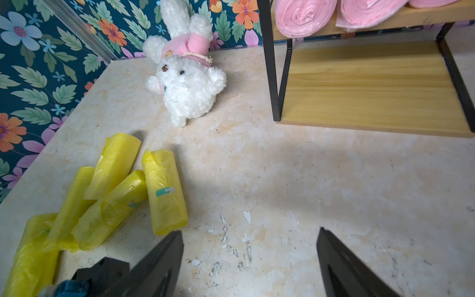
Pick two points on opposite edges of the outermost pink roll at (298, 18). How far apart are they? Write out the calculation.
True span ≈ 4.5 cm
Endpoints: (275, 18), (329, 18)
Apparent span = 329 − 275 = 54 px
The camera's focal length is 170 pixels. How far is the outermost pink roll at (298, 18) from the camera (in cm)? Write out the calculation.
Distance from the camera = focal length × true span ÷ apparent span = 170 × 4.5 ÷ 54 = 14.2 cm
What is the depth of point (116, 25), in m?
0.55
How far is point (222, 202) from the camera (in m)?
0.29
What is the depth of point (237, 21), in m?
0.46
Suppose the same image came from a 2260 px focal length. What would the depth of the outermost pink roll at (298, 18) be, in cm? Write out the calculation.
Distance from the camera = focal length × true span ÷ apparent span = 2260 × 4.5 ÷ 54 = 188.3 cm
